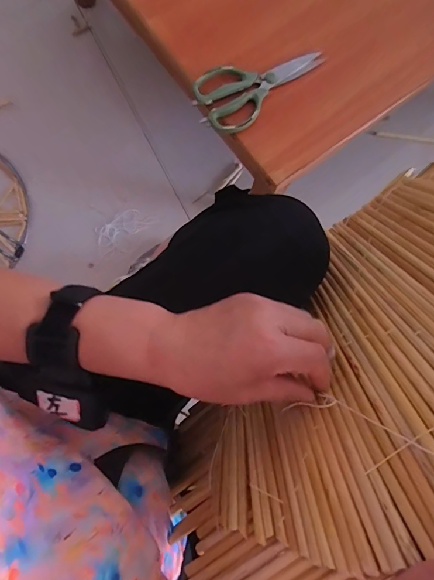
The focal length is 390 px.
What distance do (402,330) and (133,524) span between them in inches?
9.07

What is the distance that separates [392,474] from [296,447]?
0.246ft

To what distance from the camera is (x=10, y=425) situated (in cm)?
27.5

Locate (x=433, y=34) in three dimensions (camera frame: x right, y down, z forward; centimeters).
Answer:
(34.2, -40.3, 61.1)

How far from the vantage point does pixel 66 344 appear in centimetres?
26.1

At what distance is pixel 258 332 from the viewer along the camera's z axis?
241 millimetres

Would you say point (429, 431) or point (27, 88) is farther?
point (27, 88)

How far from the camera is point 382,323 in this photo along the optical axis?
0.29m

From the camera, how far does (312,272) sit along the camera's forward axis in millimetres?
361

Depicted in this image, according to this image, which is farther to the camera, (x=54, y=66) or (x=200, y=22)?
(x=54, y=66)

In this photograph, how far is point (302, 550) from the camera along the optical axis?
0.735 ft

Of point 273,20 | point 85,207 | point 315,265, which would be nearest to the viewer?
point 315,265

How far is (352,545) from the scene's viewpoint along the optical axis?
205 mm

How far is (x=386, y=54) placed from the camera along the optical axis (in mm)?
605

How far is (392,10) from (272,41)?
0.21 m

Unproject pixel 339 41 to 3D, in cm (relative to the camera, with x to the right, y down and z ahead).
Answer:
(19.1, -38.7, 60.4)

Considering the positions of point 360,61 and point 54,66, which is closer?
point 360,61

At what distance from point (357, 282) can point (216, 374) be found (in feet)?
0.58

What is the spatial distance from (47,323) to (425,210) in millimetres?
324

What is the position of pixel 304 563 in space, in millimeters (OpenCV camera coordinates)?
(52, 163, 231)

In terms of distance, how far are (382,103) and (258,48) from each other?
0.20 meters

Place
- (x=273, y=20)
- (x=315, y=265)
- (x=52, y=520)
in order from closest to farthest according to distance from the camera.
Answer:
(x=52, y=520)
(x=315, y=265)
(x=273, y=20)

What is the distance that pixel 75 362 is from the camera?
0.27 meters
